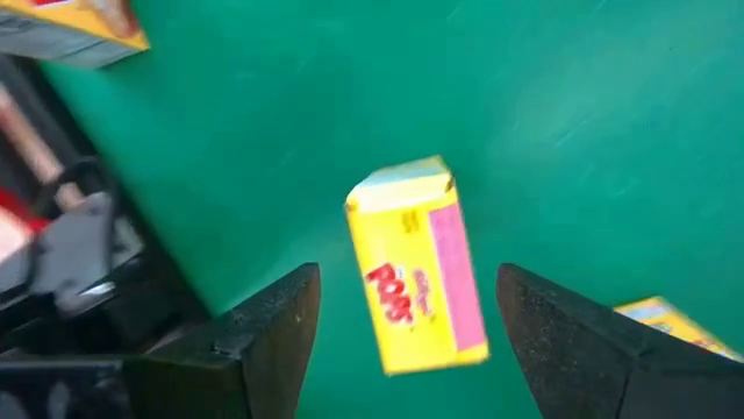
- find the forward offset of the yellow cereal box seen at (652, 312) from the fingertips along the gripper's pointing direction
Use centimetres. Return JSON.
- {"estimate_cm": 10.3}
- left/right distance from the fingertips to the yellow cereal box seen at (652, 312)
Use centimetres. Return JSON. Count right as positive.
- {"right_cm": 16.4}
